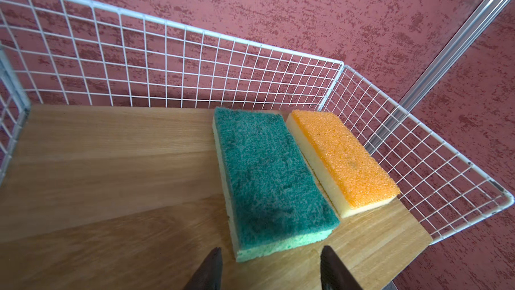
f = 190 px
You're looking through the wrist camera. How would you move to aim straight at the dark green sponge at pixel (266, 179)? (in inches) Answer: 0.1 left; 0.3 up
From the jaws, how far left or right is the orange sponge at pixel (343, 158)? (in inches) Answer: 2.9 right
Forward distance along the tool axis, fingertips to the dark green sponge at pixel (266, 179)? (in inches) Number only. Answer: 2.0
